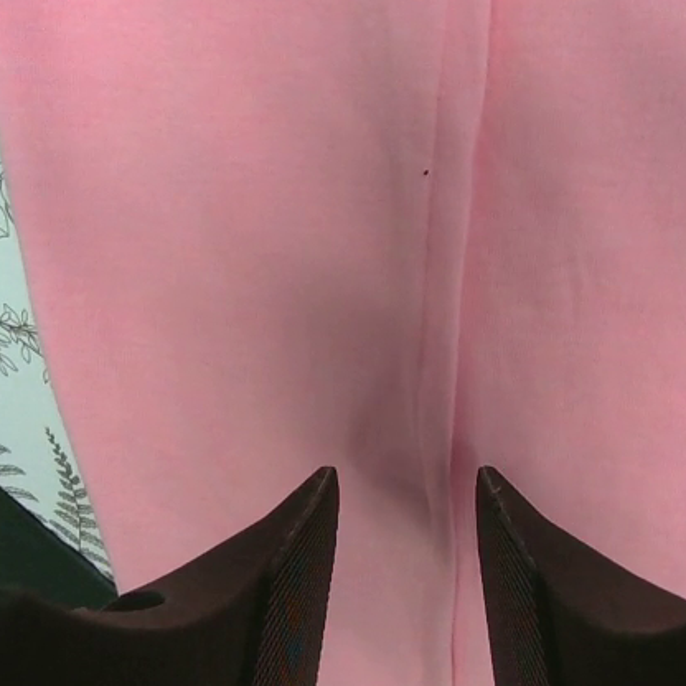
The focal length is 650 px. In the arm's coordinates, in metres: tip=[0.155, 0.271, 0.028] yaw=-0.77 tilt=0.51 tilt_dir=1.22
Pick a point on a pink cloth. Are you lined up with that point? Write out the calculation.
Pink cloth: at (599, 246)
Spot straight below the gripper: (415, 459)
Gap right in the image ≈ 0.038 m
Gap up in the image ≈ 0.053 m
Image right, in the arm's axes = (cos(yaw), sin(yaw)) = (cos(-0.77), sin(-0.77)) = (0.718, -0.696)
Image up, in the arm's axes = (-sin(yaw), cos(yaw)) = (0.696, 0.718)
Move = gap right · image right + gap up · image up = 0.038 · (0.718, -0.696) + 0.053 · (0.696, 0.718) = (0.064, 0.012) m
Goal = tip + move = (0.155, 0.271) + (0.064, 0.012) = (0.219, 0.283) m
Distance to move = √(0.064² + 0.012²) = 0.065 m
Lined up (within 0.02 m)? 0.065 ≥ 0.02, so no
